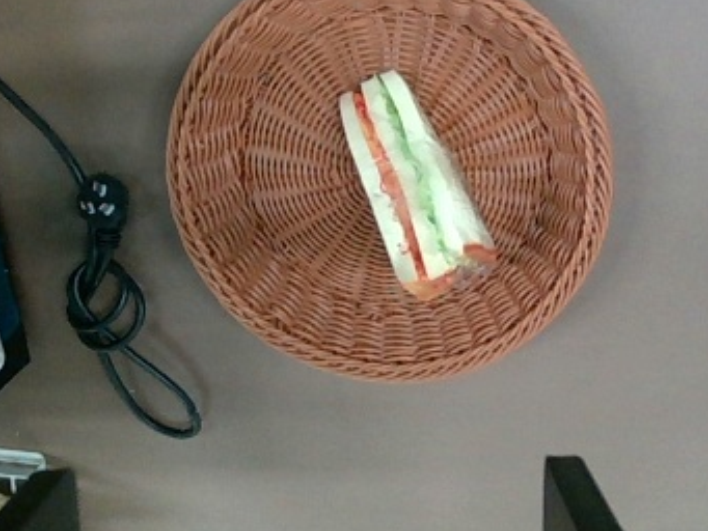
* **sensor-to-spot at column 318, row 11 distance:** 51 centimeters
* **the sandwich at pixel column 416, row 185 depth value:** 48 centimeters
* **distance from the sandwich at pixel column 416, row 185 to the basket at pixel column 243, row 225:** 16 centimeters
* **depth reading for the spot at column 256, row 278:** 59 centimeters
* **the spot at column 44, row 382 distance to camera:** 70 centimeters
